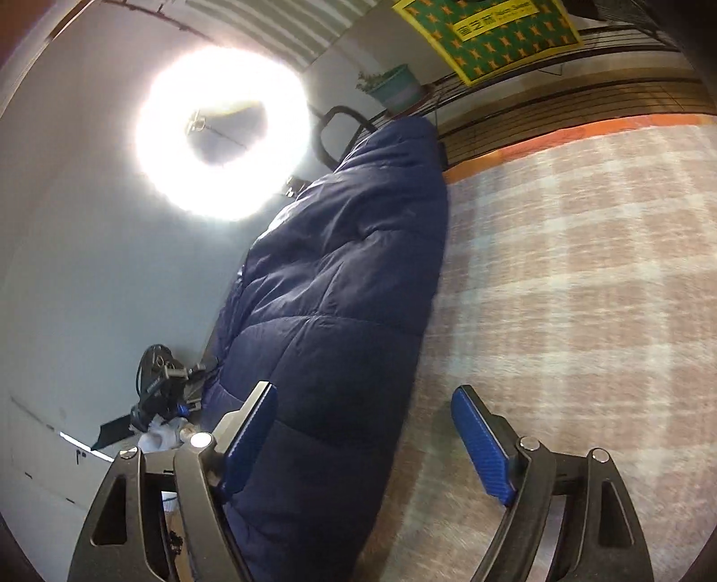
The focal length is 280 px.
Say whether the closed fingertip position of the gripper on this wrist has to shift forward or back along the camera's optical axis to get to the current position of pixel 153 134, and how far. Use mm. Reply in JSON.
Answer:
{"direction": "forward", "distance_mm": 116}

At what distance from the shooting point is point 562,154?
127mm

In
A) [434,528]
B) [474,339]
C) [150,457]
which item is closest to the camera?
[150,457]

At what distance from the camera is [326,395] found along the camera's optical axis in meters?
0.127

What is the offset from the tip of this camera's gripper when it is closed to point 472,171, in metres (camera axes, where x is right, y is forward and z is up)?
(0.091, 0.061, 0.146)

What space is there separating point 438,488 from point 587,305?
11.1 centimetres

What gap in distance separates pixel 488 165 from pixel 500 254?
89 millimetres

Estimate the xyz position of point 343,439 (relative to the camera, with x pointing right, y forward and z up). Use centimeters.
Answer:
(-0.7, 12.3, -6.5)

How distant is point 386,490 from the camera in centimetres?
12.5

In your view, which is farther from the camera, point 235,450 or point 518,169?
point 518,169

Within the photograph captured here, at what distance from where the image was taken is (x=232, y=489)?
0.065 meters

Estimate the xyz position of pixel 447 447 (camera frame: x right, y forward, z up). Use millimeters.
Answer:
(43, 116, -68)

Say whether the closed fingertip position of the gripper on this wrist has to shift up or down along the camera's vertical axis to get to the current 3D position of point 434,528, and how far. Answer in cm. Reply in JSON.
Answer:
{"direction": "down", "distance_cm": 7.0}

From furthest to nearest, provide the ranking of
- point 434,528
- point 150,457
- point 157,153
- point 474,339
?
point 157,153 → point 474,339 → point 434,528 → point 150,457

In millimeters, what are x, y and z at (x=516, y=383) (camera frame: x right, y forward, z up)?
(72, 108, -35)

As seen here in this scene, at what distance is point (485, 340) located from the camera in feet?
0.429

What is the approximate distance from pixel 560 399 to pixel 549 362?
0.018 meters

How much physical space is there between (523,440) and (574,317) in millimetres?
66

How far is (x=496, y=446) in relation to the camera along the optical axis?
71mm

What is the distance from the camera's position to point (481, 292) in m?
0.145

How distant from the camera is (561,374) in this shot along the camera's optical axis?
0.303ft

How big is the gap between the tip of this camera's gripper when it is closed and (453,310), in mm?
68

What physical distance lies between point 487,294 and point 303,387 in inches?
4.34

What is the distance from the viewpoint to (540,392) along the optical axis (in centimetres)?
9.7

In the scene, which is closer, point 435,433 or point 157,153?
point 435,433

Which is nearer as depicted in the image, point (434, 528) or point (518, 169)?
point (434, 528)
